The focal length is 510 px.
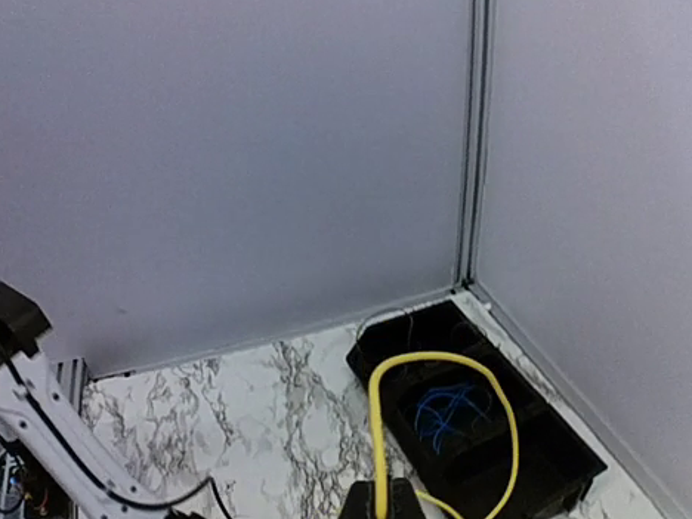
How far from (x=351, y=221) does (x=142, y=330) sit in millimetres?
406

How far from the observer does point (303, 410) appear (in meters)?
0.715

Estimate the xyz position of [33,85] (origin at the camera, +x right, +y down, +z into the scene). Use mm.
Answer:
(-432, -233, 581)

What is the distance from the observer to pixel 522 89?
0.691 metres

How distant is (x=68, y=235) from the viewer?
706 mm

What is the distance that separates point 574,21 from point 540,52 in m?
0.083

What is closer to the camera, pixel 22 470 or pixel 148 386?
pixel 22 470

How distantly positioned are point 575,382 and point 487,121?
0.445m

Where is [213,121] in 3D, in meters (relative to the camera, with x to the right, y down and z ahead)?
(-0.191, -0.195, 0.697)

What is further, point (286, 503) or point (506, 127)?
point (506, 127)

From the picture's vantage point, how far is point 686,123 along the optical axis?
42.7cm

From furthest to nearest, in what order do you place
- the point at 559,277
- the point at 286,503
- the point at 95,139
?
the point at 559,277, the point at 95,139, the point at 286,503

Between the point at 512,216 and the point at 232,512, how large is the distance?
24.00 inches

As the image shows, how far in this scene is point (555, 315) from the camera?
0.735 meters

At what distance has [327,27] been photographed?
2.218 feet

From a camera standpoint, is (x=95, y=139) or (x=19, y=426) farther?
(x=95, y=139)

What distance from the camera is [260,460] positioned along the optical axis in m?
0.643

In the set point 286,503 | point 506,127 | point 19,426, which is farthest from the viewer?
point 506,127

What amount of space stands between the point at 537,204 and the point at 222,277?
1.685 feet

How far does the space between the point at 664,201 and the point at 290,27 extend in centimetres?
53.4

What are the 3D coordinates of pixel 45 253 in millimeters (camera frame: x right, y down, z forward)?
(-471, -6, 704)

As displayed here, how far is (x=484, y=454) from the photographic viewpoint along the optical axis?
578 millimetres

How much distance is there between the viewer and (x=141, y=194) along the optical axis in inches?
28.08
